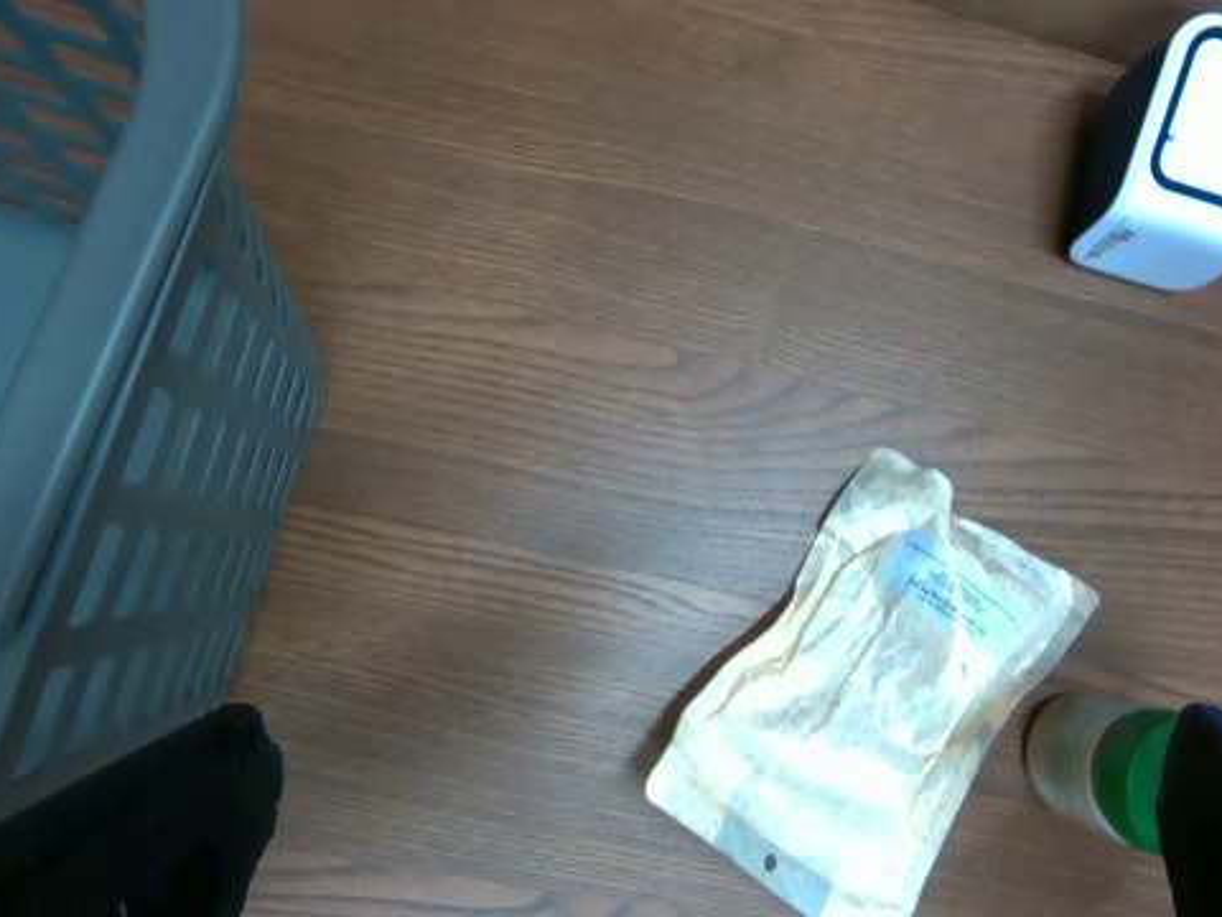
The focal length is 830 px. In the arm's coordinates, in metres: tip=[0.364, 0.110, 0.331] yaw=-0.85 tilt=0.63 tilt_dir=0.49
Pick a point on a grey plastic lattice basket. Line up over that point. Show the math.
Grey plastic lattice basket: at (92, 368)
Going straight down, the gripper lands at: (569, 628)
Gap right in the image: about -0.104 m
Gap up in the image: about 0.061 m
Image right, in the arm's axes = (cos(yaw), sin(yaw)) = (cos(-0.85), sin(-0.85)) = (0.660, -0.751)
Image up, in the arm's axes = (-sin(yaw), cos(yaw)) = (0.751, 0.660)
Move = gap right * image right + gap up * image up = -0.104 * (0.660, -0.751) + 0.061 * (0.751, 0.660) = (-0.023, 0.118) m
Goal = tip + move = (0.364, 0.110) + (-0.023, 0.118) = (0.341, 0.228) m
Length of the move = sqrt((-0.023)^2 + 0.118^2) = 0.120 m
Already lined up (within 0.02 m)? 0.120 >= 0.02, so no
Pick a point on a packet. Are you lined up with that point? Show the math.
Packet: at (833, 737)
Going straight down, the gripper lands at: (569, 628)
Gap right in the image: about 0.132 m
Gap up in the image: about -0.051 m
Image right, in the arm's axes = (cos(yaw), sin(yaw)) = (cos(-0.85), sin(-0.85)) = (0.660, -0.751)
Image up, in the arm's axes = (-sin(yaw), cos(yaw)) = (0.751, 0.660)
Move = gap right * image right + gap up * image up = 0.132 * (0.660, -0.751) + (-0.051) * (0.751, 0.660) = (0.049, -0.133) m
Goal = tip + move = (0.364, 0.110) + (0.049, -0.133) = (0.413, -0.023) m
Length of the move = sqrt(0.049^2 + (-0.133)^2) = 0.142 m
Lined up (within 0.02 m)? 0.142 >= 0.02, so no
